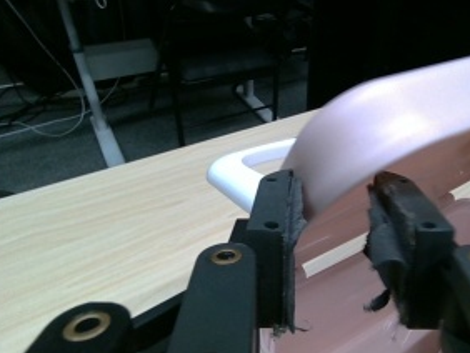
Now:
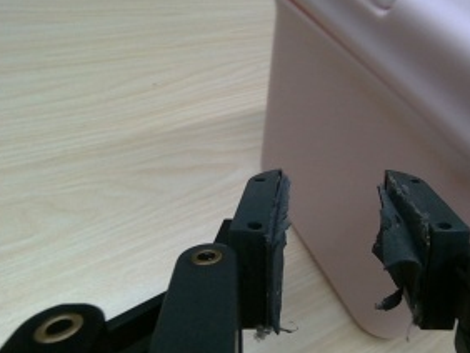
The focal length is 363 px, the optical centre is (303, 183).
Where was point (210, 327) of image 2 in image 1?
on the gripper
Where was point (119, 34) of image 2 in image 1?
[129, 242]
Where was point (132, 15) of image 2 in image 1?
[139, 213]
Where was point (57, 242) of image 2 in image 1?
out of view
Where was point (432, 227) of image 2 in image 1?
on the gripper
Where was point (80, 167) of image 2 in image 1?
out of view
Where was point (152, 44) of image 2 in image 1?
[159, 249]
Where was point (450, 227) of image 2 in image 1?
on the gripper
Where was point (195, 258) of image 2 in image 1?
on the gripper
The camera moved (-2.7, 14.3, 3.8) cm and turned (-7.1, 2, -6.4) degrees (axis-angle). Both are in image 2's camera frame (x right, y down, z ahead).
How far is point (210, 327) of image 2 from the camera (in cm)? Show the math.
In image 1: it moves with the camera, so can't triangulate
Estimated depth ≈ 5.5 cm
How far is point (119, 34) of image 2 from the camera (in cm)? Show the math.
In image 1: (129, 242)
Lens distortion: small
Without the rotation = (129, 242) rotated by (7.1, -2, 6.4) degrees = (112, 177)
Disparity in y = 177 − 34 = 143 px
Pixels from centre = 177 − 183 = -6 px
Depth = (focal length × move down − pixels from centre × move ahead) / disparity = (363 × 14.3 − (-6) × 3.8) / 143 = (5190.9 − (-22.8)) / 143 = 5213.7 / 143 = 36.5 cm
